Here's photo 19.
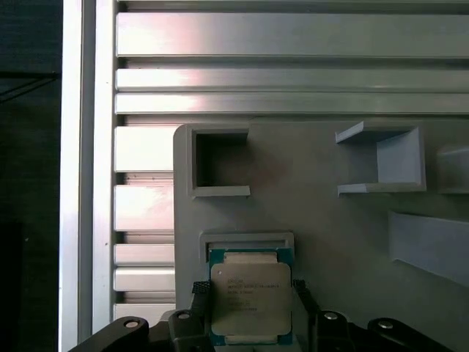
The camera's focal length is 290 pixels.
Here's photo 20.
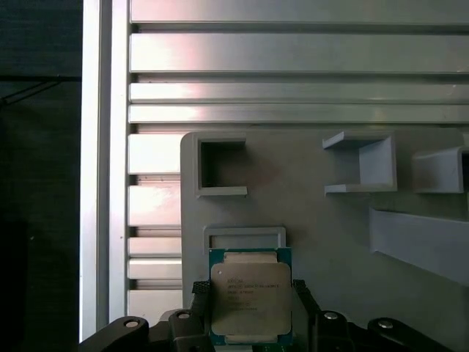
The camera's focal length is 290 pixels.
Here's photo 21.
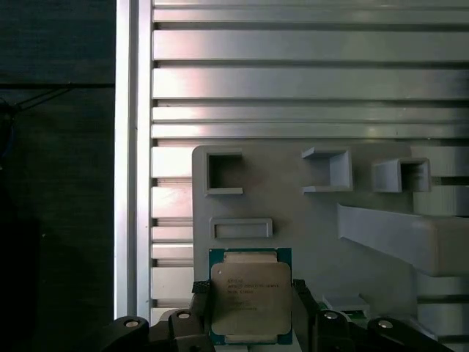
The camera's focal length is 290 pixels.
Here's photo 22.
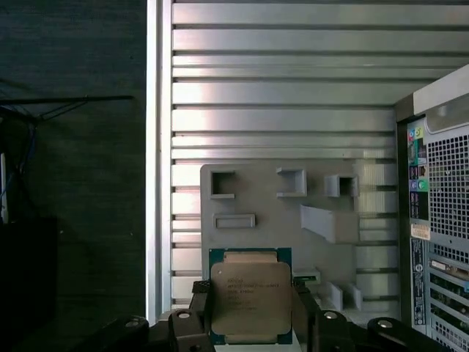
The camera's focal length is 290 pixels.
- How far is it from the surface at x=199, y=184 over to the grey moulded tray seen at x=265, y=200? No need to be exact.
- 10 centimetres.
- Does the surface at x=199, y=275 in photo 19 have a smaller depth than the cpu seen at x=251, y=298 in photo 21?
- No.
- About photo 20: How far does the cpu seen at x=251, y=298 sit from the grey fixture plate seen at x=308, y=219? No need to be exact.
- 9 centimetres.
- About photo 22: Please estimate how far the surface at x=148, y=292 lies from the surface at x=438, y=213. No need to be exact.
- 39 centimetres.
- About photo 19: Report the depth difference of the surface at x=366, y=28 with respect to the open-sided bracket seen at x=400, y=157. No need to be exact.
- 3 centimetres.
